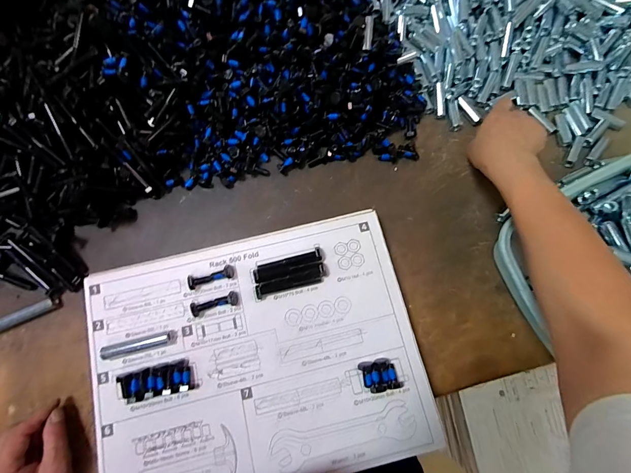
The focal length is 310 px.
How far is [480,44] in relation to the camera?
0.486 m

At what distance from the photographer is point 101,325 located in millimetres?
368

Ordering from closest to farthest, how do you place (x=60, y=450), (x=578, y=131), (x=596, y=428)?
(x=596, y=428) → (x=60, y=450) → (x=578, y=131)

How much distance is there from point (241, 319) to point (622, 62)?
696 millimetres

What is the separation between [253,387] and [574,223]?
0.369m

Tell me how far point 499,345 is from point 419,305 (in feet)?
0.367

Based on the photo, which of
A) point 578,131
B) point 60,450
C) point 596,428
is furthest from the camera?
point 578,131

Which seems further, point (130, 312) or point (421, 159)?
point (421, 159)

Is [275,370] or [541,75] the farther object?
[541,75]

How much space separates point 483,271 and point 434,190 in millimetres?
130

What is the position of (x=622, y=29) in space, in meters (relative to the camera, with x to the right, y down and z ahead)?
(0.472, -0.318, 0.477)

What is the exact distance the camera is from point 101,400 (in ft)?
1.152

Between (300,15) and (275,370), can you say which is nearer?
(275,370)

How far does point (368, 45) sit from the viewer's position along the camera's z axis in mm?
421

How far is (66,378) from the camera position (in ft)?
1.294

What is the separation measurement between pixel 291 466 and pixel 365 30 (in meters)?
0.541

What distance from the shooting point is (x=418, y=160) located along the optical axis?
0.461 m

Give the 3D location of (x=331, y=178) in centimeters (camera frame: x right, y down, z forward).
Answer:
(2.3, -8.4, 45.5)

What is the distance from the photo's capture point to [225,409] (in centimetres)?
35.0

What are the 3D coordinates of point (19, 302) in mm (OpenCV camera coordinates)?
(-387, 86, 406)

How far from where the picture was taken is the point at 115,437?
0.342m

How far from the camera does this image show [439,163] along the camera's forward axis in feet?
1.512

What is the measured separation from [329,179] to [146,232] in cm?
26.7
